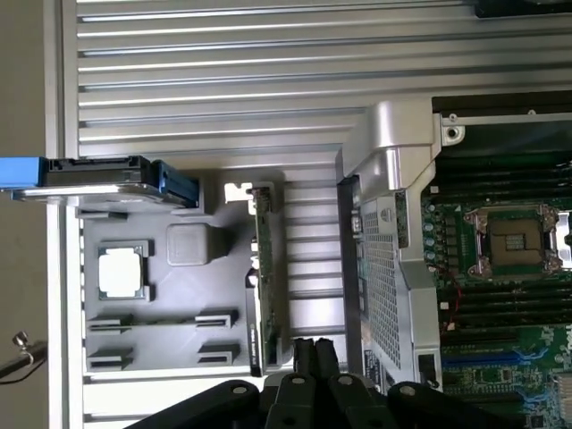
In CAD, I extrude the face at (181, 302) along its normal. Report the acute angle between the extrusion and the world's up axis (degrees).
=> 1
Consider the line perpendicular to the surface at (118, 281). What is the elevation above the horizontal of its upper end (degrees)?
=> 90
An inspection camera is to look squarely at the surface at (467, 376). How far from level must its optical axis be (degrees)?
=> 88
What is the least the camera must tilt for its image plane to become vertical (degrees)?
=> 86
